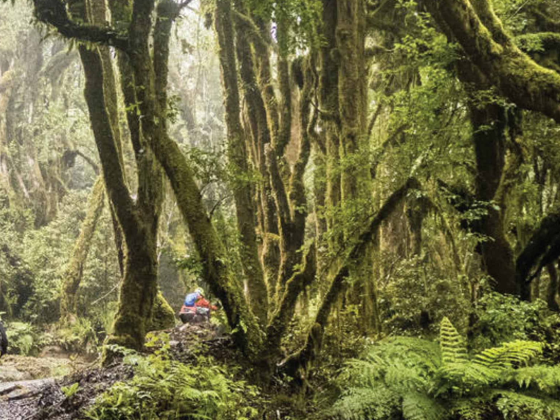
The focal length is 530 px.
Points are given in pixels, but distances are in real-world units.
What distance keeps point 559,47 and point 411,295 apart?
17.1 ft

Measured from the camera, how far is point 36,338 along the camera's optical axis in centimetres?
1850

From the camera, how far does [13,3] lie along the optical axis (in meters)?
7.09

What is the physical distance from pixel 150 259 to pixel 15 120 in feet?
62.9

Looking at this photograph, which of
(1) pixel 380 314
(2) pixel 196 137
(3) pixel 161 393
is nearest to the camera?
(3) pixel 161 393

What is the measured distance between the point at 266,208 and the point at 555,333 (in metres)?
6.43

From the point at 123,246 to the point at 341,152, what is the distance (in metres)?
4.35

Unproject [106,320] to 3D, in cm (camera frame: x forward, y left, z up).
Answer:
(1844, 613, -388)

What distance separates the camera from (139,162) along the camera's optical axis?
852 centimetres

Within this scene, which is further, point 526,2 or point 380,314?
point 380,314

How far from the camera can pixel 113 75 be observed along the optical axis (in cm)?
1055

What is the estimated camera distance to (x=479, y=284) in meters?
8.02

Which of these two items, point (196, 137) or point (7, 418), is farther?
point (196, 137)

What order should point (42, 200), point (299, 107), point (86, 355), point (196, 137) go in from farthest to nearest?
point (196, 137)
point (42, 200)
point (86, 355)
point (299, 107)

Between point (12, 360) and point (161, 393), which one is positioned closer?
point (161, 393)

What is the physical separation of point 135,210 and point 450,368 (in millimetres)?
5701

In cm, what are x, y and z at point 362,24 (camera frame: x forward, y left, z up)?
(987, -150, 340)

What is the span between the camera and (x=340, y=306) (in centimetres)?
839

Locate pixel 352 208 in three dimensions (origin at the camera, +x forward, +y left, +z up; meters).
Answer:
(7.34, -0.98, 0.02)

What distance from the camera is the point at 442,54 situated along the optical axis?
7207mm

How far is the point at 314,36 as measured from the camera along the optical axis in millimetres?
8880

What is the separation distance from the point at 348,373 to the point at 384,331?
13.1 feet

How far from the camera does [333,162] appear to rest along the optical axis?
923cm
